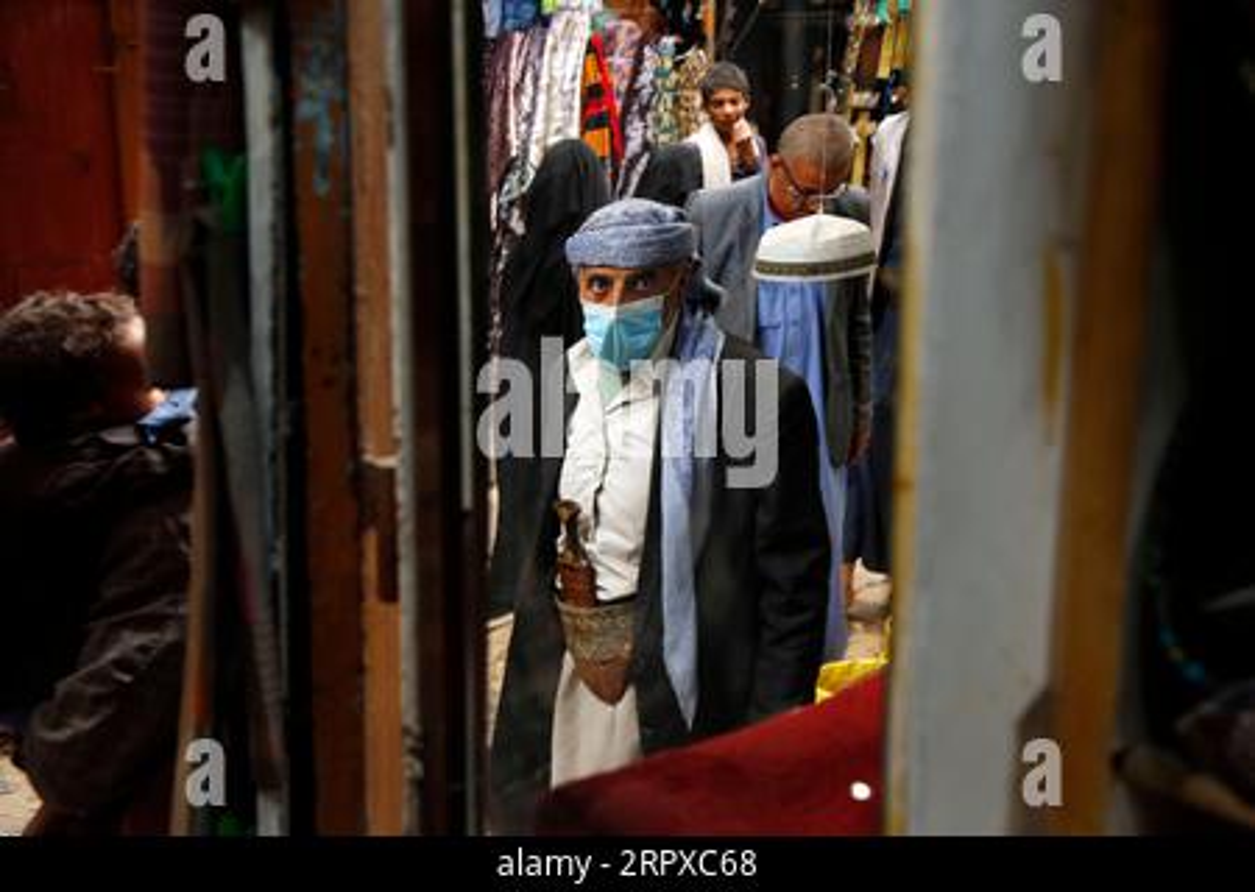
**Looking at this photo, what's the depth of the red cloth at (x=746, y=781)? Use a full sentence.**
The distance from the camera to the red cloth at (x=746, y=781) is 2.73 m.

**Is the elderly man wearing face mask at (x=659, y=528)'s width under 0.9 m?**
yep

**what depth is the surgical face mask at (x=623, y=330) at
Use a full sentence.**
The photo places the surgical face mask at (x=623, y=330) at a depth of 3.47 m.

